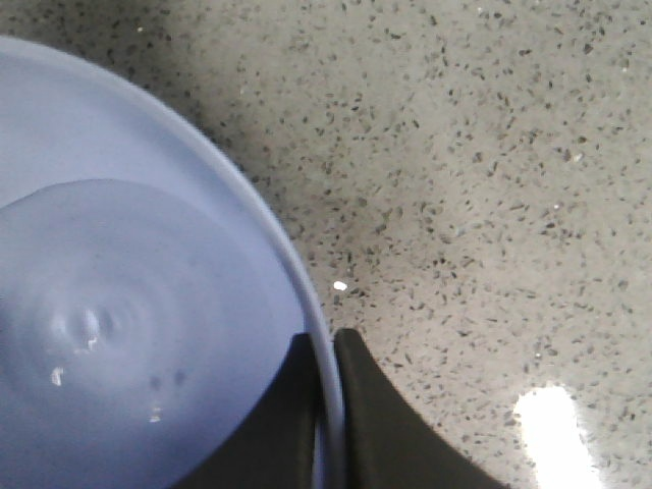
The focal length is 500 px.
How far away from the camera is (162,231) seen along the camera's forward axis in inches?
6.05

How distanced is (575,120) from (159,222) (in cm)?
13.6

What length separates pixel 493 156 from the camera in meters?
0.163

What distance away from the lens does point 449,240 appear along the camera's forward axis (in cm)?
16.4

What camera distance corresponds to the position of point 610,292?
16.2 cm

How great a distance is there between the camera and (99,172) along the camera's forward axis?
148 mm

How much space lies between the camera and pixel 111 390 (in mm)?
158

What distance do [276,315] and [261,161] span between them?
0.051 m

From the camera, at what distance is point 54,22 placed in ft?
0.552

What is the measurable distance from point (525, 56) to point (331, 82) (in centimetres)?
6.3

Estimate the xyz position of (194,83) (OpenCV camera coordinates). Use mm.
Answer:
(-45, -50, 166)

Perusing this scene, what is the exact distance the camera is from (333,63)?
16.5 centimetres

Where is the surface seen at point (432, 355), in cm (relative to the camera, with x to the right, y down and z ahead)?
(3.4, 4.0, 16.4)

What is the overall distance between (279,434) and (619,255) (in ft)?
0.446

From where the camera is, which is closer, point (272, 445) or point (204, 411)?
point (272, 445)

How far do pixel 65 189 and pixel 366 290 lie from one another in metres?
0.098

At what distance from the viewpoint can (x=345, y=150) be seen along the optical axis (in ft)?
0.541

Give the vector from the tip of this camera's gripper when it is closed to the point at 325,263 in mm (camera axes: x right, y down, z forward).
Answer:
(-2, -22, 48)

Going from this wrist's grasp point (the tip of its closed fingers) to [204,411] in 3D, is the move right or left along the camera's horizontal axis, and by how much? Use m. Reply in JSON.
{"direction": "left", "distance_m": 0.040}

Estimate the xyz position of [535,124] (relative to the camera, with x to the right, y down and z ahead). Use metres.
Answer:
(0.067, -0.035, 0.163)

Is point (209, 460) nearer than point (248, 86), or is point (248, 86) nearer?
point (209, 460)

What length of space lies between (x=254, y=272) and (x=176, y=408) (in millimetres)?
49

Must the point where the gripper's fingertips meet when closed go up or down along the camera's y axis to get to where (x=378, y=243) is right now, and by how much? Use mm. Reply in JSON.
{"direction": "up", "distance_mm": 29}

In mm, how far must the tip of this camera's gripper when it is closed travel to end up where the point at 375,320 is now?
50
